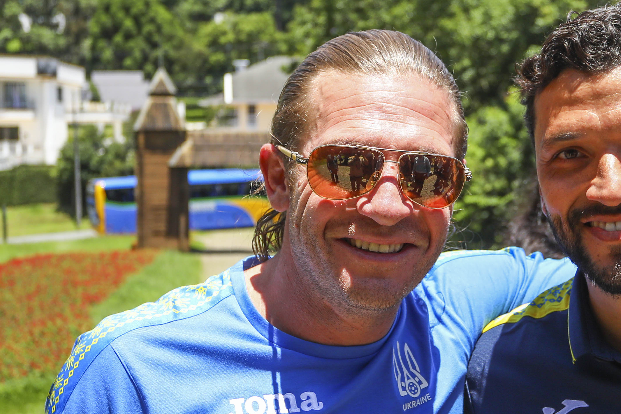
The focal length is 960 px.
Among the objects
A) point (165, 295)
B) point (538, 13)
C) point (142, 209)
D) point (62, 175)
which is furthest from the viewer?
point (62, 175)

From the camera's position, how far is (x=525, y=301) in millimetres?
2965

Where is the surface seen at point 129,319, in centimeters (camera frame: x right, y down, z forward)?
(-40, 25, 220)

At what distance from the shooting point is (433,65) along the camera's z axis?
7.91ft

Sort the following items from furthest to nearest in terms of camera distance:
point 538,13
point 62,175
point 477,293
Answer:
point 62,175 → point 538,13 → point 477,293

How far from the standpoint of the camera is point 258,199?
2.97m

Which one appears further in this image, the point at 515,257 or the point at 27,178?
the point at 27,178

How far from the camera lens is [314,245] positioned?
227cm

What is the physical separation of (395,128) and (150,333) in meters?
0.73

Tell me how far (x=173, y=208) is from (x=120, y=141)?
2735 centimetres

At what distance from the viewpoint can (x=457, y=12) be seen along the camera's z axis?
30.1 meters

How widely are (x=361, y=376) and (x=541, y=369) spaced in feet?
1.41

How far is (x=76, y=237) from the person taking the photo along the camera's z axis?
43.3 meters

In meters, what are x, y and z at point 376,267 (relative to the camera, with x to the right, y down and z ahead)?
(0.15, 0.14, 2.23)

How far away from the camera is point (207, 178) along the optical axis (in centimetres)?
4149

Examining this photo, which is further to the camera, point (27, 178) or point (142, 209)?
point (27, 178)

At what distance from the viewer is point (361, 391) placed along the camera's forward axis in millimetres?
2257

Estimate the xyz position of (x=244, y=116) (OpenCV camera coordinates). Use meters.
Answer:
(-4.32, -6.05, 65.25)

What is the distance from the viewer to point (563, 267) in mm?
3130

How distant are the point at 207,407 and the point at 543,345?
2.67 ft

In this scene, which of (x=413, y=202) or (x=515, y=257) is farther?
(x=515, y=257)

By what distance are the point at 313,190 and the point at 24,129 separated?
67.8m

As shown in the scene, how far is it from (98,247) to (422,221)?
3456 cm
